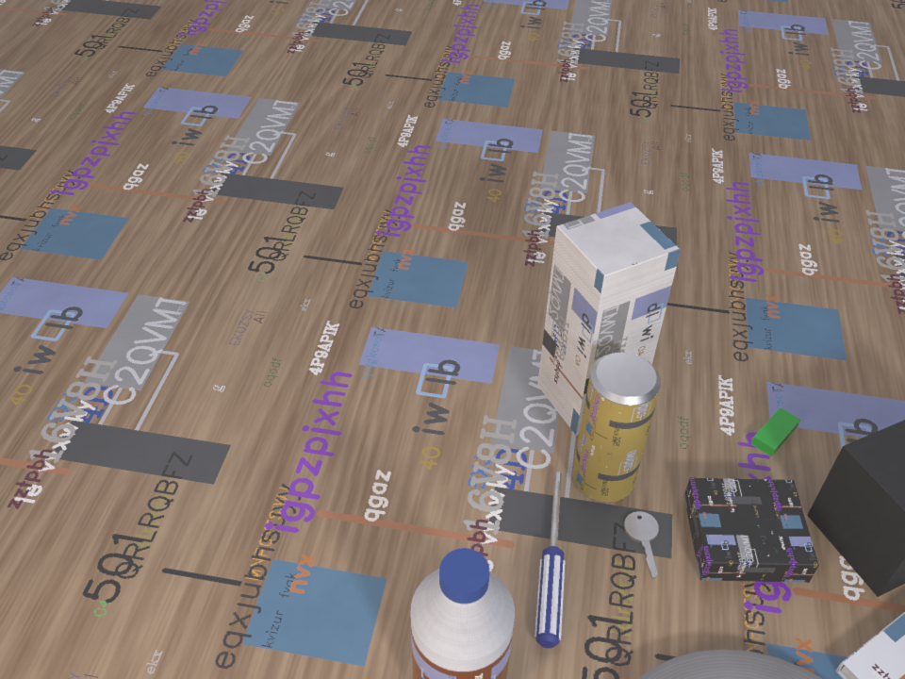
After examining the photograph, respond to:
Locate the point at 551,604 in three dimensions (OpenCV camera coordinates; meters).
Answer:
(0.073, 0.198, 0.686)

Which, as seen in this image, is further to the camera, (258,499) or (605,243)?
(258,499)

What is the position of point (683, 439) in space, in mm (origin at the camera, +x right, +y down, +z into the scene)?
(206, 89, 819)

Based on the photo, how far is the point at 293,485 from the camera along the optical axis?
77.9 centimetres

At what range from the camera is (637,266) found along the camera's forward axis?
0.695 meters

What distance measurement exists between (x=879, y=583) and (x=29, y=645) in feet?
2.100

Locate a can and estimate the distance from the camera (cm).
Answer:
(615,425), 69.5 cm

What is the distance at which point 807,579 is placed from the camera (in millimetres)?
718

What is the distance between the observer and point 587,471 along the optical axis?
29.48 inches

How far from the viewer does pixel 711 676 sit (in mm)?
653

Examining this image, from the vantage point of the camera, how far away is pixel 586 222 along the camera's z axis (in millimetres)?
728

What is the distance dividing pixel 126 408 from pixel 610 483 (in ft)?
1.430

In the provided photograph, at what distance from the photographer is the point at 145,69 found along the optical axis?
4.103 ft

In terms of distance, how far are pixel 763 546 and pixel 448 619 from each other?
0.954 feet

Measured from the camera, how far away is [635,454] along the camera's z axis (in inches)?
28.60

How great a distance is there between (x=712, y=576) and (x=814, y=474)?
151 mm

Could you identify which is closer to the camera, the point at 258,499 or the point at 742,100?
the point at 258,499

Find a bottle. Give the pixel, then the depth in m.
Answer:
[462, 621], 0.551 m

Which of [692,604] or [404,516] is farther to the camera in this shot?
[404,516]
